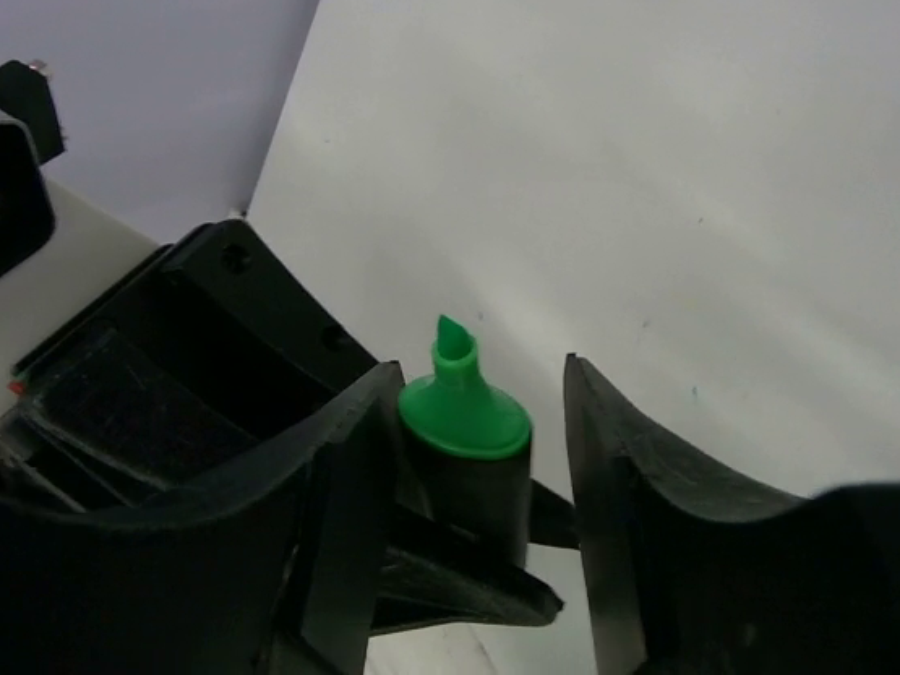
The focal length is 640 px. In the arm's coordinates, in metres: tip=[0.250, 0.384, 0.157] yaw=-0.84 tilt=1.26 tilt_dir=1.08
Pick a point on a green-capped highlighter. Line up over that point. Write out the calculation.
Green-capped highlighter: at (467, 430)
Where the gripper would land: (747, 397)
Gap right in the image ≈ 0.013 m, ignoring height (the point only appears left of the landing spot because of the viewpoint)
Gap up in the image ≈ -0.013 m
Image right, in the arm's axes = (cos(yaw), sin(yaw)) = (cos(-0.84), sin(-0.84)) = (0.667, -0.745)
Image up, in the arm's axes = (-sin(yaw), cos(yaw)) = (0.745, 0.667)
Move = gap right · image right + gap up · image up = 0.013 · (0.667, -0.745) + (-0.013) · (0.745, 0.667) = (-0.001, -0.018) m
New position = tip + move = (0.250, 0.384) + (-0.001, -0.018) = (0.249, 0.366) m
Distance to move = √((-0.001)² + (-0.018)²) = 0.018 m
Lined up before moving (within 0.02 m)? 0.018 < 0.02, so yes
